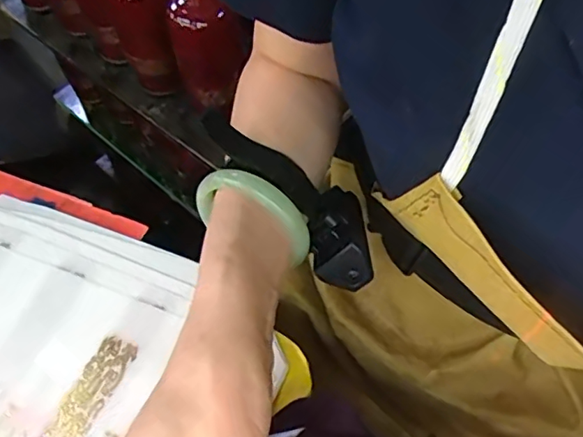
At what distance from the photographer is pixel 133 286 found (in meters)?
0.374

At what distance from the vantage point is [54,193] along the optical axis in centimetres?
43.4

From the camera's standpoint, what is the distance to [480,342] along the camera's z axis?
355mm

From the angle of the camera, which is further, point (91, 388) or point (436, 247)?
point (91, 388)

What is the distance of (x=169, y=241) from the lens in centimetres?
119.8

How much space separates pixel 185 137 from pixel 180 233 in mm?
468

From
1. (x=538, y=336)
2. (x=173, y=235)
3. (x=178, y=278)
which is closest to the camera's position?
(x=538, y=336)

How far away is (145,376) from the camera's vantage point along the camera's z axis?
34.2cm

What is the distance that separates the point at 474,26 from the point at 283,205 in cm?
15.2

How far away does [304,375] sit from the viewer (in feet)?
1.113

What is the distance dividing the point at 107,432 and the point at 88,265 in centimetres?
12.0

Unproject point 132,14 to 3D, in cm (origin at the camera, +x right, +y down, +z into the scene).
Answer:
(-20.1, -25.6, 69.8)

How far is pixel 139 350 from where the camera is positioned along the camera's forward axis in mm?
350

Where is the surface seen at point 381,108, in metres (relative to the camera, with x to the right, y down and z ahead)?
(0.040, -0.048, 0.243)

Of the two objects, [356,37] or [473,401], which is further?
[473,401]

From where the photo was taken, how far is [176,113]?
0.780 metres

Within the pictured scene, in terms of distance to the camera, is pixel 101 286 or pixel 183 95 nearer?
pixel 101 286

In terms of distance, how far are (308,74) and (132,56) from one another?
46.3 cm

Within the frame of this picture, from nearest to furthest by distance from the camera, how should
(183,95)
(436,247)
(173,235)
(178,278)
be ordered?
(436,247)
(178,278)
(183,95)
(173,235)

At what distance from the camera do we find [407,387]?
1.305 feet

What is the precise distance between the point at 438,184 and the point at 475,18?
0.060m

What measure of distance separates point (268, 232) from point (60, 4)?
72.1 cm

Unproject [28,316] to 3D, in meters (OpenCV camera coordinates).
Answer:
(-0.181, 0.068, 0.370)
